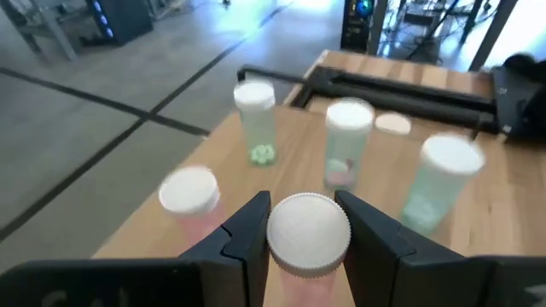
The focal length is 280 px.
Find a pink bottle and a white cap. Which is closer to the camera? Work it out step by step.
Pink bottle: at (188, 190), depth: about 12.6 cm
White cap: at (308, 223), depth: about 8.4 cm
Depths: 8.4 < 12.6
Closer to the camera: white cap
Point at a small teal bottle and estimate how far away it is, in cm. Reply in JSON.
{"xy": [252, 92], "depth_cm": 17.8}
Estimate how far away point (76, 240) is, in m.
1.278
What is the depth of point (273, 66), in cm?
225.5
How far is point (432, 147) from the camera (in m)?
0.136
